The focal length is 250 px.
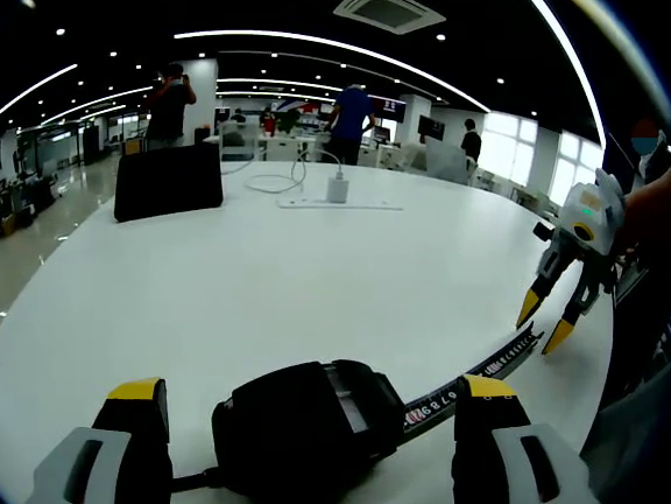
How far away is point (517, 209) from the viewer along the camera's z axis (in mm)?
1104

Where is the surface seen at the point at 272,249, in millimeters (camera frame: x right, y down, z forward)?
(-84, -4, 321)

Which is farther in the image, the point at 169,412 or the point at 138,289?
the point at 138,289

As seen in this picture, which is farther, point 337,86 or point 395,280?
point 337,86

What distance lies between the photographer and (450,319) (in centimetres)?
24.4

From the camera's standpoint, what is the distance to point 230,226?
0.366 m

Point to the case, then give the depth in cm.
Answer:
[302,432], 6.1 cm

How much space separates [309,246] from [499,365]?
0.277m

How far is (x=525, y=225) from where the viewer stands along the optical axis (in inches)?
30.94

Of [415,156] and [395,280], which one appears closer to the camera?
[395,280]

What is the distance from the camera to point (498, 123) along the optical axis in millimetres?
4339

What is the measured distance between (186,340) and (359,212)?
40.5cm

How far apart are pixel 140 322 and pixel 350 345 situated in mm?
194

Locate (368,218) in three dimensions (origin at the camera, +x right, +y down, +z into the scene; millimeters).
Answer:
(65, -65, 483)

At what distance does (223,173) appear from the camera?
699 millimetres

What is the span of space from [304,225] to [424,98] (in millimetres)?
6791

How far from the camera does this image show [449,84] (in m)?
3.909

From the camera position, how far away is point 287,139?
123.63 inches
